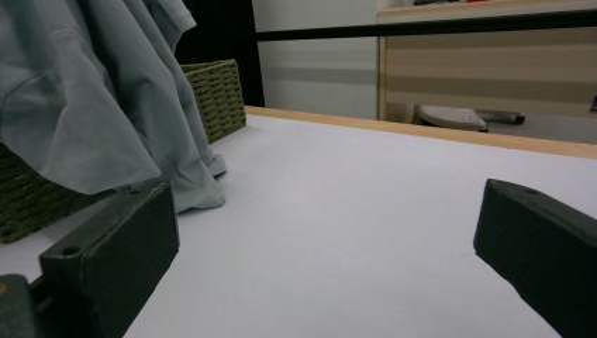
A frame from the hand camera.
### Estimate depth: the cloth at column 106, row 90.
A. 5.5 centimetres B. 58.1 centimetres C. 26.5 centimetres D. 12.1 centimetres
C

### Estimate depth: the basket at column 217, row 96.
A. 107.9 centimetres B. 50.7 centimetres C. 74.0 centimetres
B

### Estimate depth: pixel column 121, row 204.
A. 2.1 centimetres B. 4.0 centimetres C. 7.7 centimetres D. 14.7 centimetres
C

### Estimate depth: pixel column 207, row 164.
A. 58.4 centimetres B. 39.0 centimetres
B

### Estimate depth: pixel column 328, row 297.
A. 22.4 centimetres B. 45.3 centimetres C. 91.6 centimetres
A

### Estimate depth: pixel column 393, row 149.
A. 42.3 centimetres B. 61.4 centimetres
A

